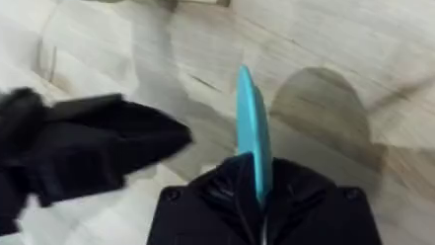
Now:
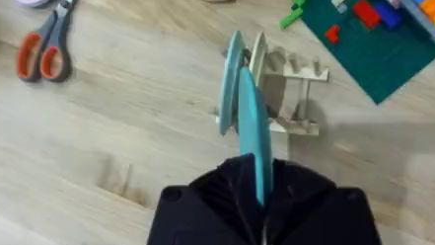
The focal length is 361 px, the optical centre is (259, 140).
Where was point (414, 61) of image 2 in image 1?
out of view
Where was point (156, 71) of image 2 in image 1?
out of view
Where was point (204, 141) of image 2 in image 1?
[114, 18]
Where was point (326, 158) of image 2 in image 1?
[236, 37]
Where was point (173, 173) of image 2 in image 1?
[88, 57]
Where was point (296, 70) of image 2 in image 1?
out of view
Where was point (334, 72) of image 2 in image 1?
out of view
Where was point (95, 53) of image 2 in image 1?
out of view
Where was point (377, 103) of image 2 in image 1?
out of view
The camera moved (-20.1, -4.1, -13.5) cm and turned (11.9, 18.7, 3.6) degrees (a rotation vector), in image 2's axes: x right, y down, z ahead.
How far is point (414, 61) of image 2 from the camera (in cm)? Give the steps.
Same point in image 1: out of view, so can't triangulate
Depth by eye ≈ 41.7 cm
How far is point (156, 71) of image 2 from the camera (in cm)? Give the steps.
Same point in image 1: out of view, so can't triangulate
Depth by eye ≈ 47.4 cm
